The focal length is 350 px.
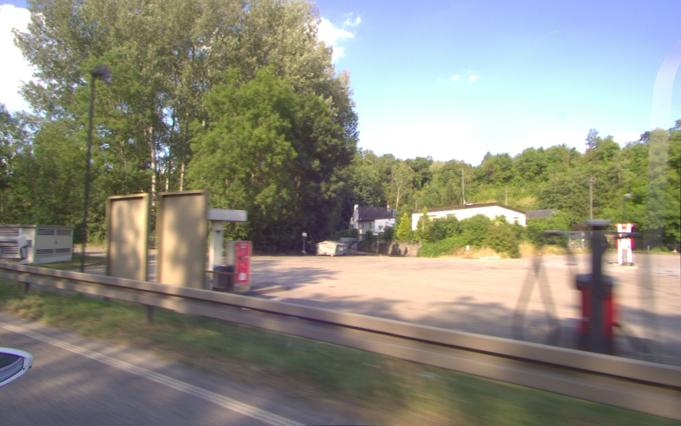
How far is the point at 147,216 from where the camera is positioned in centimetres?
676

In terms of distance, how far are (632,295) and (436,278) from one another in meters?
7.03

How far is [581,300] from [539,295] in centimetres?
118

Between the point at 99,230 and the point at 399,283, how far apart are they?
31.8 meters

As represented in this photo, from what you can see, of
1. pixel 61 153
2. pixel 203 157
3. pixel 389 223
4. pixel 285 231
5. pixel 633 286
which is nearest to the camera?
pixel 633 286

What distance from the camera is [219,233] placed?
10305 millimetres

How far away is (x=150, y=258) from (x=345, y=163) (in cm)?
3028

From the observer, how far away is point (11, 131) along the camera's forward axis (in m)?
35.3

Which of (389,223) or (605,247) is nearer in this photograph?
(605,247)

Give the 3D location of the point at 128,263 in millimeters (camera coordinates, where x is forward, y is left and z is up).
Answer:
(7012, 4282, -862)

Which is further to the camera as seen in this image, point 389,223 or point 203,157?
point 389,223

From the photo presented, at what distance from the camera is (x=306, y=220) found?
33.1m

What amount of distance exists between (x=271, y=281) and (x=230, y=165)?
14.0 m

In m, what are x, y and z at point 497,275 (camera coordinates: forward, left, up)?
(17.84, -8.00, -2.76)

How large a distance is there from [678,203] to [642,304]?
49.7 m

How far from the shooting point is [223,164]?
82.6 feet

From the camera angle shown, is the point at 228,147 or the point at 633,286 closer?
the point at 633,286

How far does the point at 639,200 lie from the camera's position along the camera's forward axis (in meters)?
50.7

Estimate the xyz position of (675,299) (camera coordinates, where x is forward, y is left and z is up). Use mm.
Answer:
(11866, -11396, -2610)

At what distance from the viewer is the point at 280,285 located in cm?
1158

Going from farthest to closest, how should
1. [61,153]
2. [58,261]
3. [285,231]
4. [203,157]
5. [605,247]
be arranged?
[285,231]
[203,157]
[61,153]
[58,261]
[605,247]

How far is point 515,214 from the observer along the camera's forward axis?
63.5 metres

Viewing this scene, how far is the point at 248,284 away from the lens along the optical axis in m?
12.3
